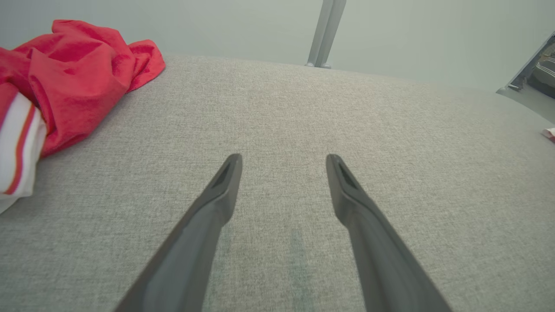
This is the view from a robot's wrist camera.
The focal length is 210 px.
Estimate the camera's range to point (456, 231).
6.3 inches
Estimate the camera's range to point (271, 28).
22.2 inches
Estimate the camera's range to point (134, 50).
9.8 inches
